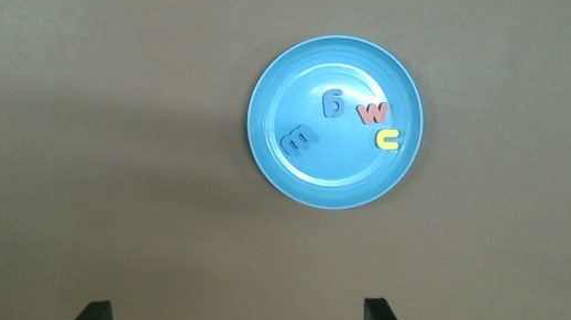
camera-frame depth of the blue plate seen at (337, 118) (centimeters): 50
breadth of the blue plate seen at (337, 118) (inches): 8
